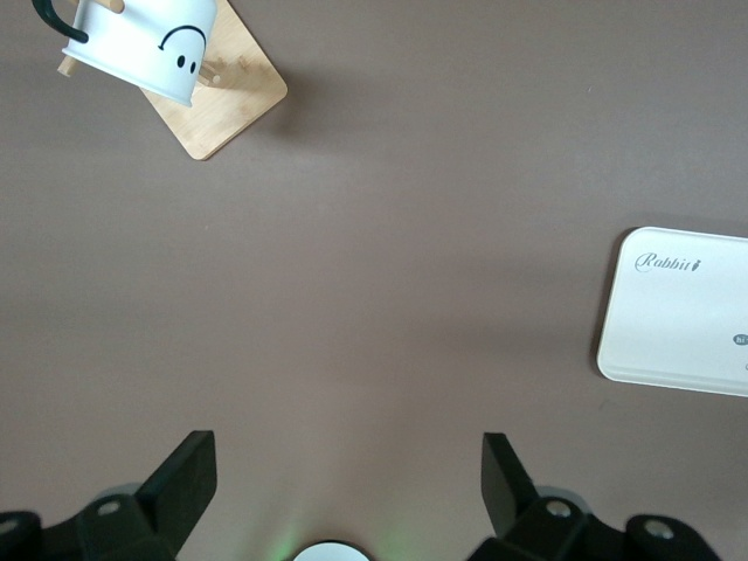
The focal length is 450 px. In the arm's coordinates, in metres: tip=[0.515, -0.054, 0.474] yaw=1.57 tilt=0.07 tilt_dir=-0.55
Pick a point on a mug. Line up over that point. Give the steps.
Mug: pixel (152, 43)
Spot straight below the gripper: (383, 279)
Offset right in the picture ~ -0.156 m
Offset up in the picture ~ 0.216 m
Picture right, in the arm's axes = (cos(yaw), sin(yaw)) = (cos(1.57), sin(1.57)) = (0.001, 1.000)
Picture up, in the arm's axes = (-sin(yaw), cos(yaw)) = (-1.000, 0.001)
Move = offset right * picture right + offset up * picture up = -0.156 * (0.001, 1.000) + 0.216 * (-1.000, 0.001) = (-0.216, -0.156) m
Goal = tip + move = (0.515, -0.054) + (-0.216, -0.156) = (0.299, -0.210) m
Distance to move = sqrt((-0.216)**2 + (-0.156)**2) = 0.266 m
Lined up before the move (within 0.02 m)? 0.266 >= 0.02, so no
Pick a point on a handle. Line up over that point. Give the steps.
Handle: pixel (55, 22)
Spot straight below the gripper: (383, 279)
Offset right in the picture ~ -0.213 m
Offset up in the picture ~ 0.224 m
Picture right, in the arm's axes = (cos(yaw), sin(yaw)) = (cos(1.57), sin(1.57)) = (0.001, 1.000)
Picture up, in the arm's axes = (-sin(yaw), cos(yaw)) = (-1.000, 0.001)
Move = offset right * picture right + offset up * picture up = -0.213 * (0.001, 1.000) + 0.224 * (-1.000, 0.001) = (-0.224, -0.213) m
Goal = tip + move = (0.515, -0.054) + (-0.224, -0.213) = (0.291, -0.267) m
Distance to move = sqrt((-0.224)**2 + (-0.213)**2) = 0.309 m
Lined up before the move (within 0.02 m)? 0.309 >= 0.02, so no
